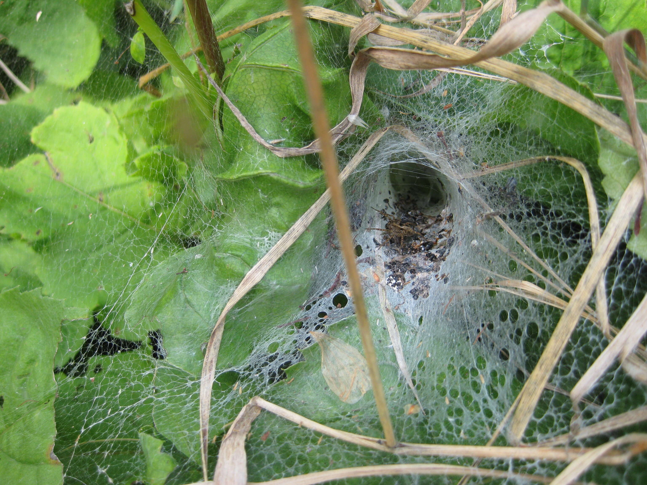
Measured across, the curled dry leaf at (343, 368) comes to 1.3 cm.
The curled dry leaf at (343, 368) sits 13.2 cm from the camera.
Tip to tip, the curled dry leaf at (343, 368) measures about 2.2 cm.
